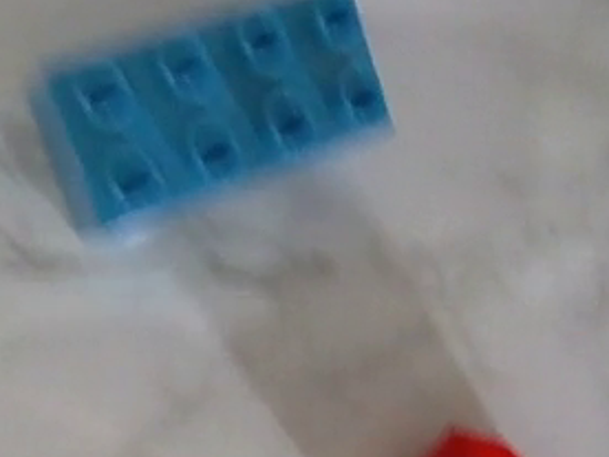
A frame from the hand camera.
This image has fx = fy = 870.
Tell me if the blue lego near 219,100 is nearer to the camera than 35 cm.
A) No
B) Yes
B)
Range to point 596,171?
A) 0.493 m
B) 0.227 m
B)
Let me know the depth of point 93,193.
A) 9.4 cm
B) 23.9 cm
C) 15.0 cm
C)
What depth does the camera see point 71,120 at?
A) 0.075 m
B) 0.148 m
B)
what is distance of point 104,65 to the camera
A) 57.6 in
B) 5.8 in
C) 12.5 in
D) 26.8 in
B)
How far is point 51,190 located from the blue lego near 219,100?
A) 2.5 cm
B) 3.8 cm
B)
